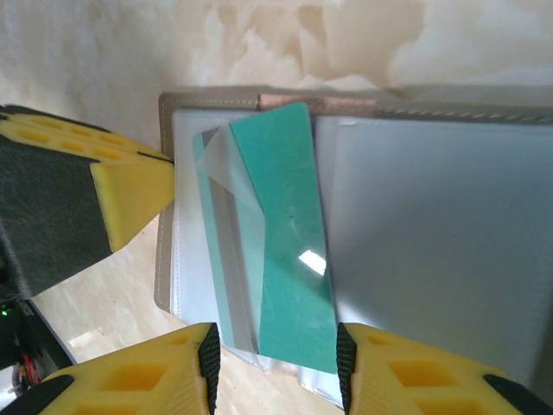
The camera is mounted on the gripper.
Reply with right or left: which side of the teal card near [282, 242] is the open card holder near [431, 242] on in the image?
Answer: right
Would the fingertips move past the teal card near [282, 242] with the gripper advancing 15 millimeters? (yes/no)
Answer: No
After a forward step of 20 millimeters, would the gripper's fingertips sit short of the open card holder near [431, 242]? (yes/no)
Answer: No
